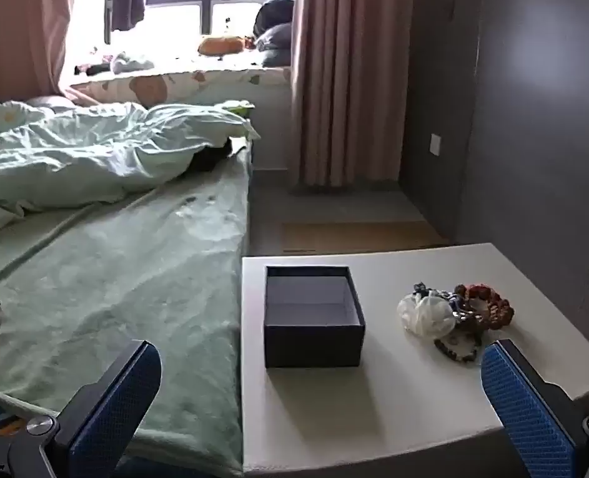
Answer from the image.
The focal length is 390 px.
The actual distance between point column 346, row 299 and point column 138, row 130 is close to 0.994 metres.
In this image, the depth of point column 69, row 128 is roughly 1.130 metres.
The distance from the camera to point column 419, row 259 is 0.594 metres.
